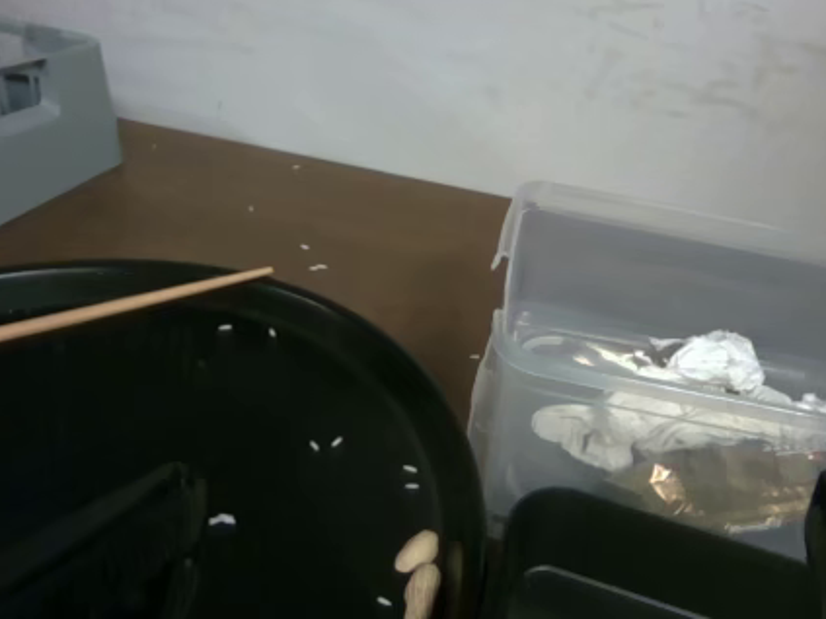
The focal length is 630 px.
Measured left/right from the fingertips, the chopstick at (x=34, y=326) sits 0.25 meters left.
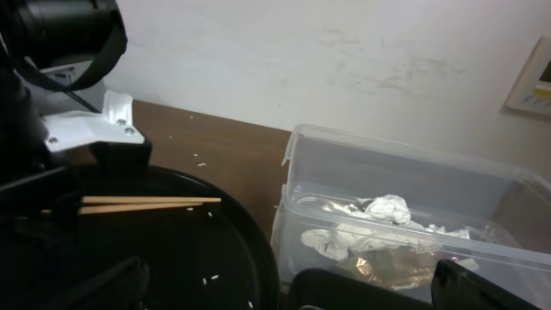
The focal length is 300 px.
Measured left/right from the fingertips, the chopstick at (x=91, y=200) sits 0.23 meters left.
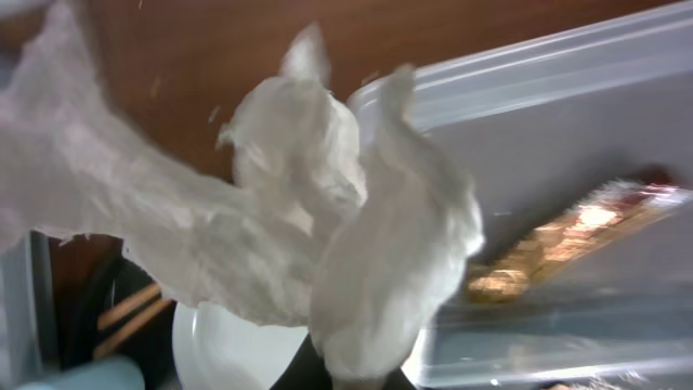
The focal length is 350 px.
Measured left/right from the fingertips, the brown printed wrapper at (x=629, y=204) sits 0.21 meters right.
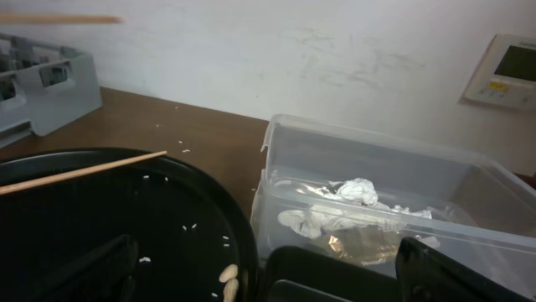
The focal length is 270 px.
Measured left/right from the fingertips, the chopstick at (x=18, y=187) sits 0.29 meters left.
